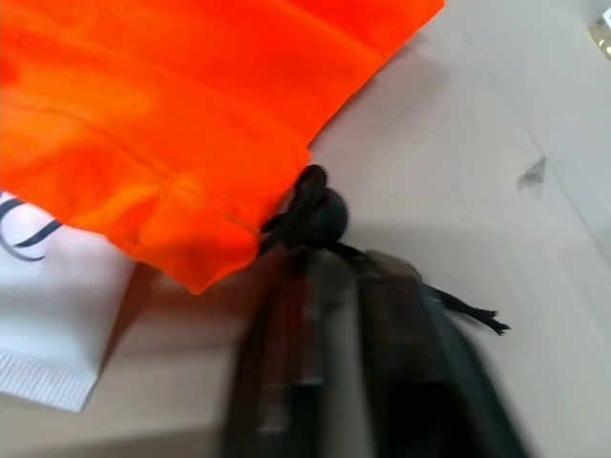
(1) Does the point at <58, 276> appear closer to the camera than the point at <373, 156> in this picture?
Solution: Yes.
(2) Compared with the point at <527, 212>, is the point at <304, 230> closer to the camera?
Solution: Yes.
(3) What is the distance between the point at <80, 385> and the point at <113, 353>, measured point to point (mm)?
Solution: 8 mm.
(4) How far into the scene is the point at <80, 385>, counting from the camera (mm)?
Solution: 72 mm.
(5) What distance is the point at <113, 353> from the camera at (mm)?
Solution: 76 mm.
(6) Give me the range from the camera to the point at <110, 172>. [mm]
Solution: 75 mm.
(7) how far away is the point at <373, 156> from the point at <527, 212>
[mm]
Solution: 71 mm.
